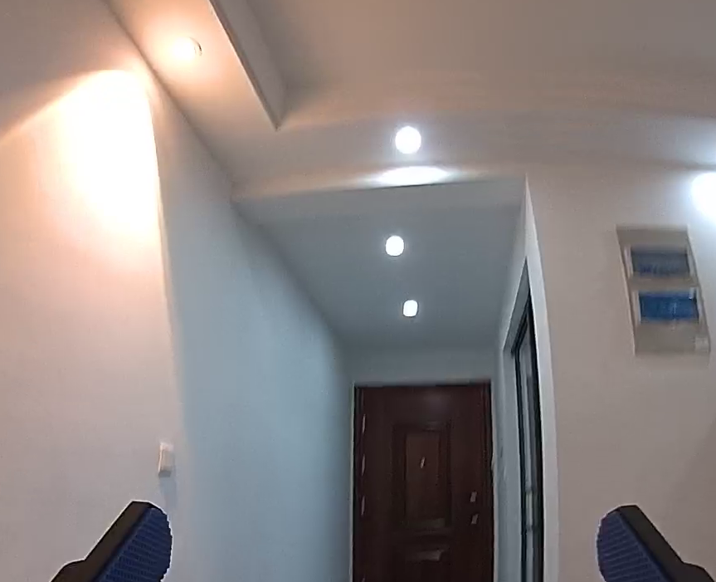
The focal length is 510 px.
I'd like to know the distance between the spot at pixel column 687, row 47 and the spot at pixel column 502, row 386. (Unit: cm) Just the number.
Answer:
271
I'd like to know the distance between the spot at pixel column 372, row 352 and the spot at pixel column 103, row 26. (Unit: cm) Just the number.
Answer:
365
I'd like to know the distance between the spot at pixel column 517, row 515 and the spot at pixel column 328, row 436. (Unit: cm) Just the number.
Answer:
144
